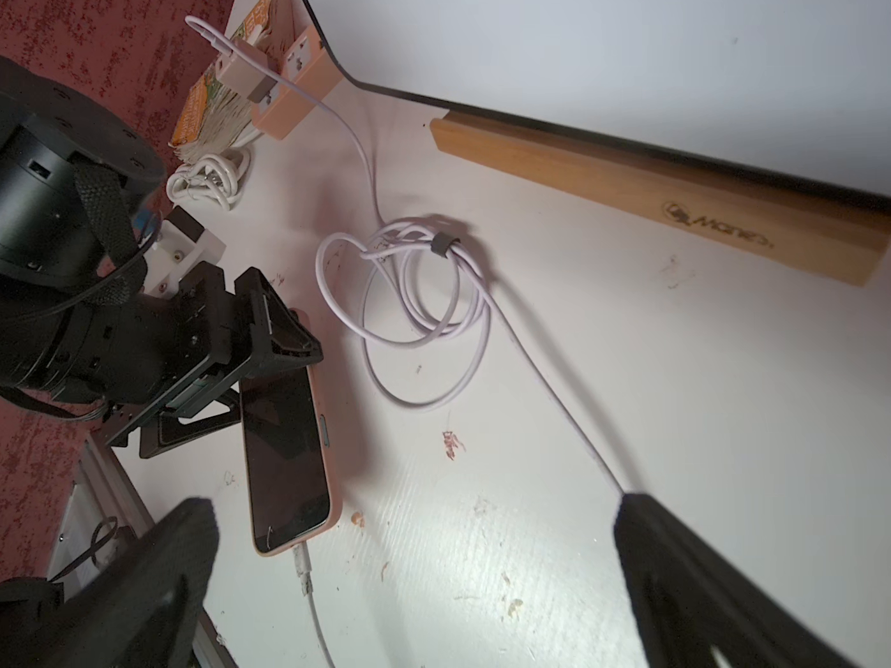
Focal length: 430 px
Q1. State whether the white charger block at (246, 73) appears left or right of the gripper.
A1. left

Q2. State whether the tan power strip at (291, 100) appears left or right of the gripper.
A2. left

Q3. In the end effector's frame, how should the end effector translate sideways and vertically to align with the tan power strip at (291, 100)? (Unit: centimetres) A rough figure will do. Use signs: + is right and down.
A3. (-12, -4)

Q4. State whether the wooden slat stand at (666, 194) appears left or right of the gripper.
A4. right

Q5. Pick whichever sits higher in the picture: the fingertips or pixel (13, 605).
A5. the fingertips

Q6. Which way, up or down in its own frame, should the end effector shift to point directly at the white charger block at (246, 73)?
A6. up

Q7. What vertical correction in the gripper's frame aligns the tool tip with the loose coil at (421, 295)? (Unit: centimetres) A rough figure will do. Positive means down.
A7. 6

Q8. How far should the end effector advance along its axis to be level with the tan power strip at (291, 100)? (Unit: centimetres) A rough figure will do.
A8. 40

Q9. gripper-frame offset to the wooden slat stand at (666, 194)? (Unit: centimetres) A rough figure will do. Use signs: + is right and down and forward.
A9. (10, -4, 10)

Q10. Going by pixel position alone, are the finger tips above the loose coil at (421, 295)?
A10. nope

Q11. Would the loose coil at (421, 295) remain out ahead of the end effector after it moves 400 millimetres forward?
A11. nope

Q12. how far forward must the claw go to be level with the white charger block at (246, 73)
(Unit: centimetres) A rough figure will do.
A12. 39

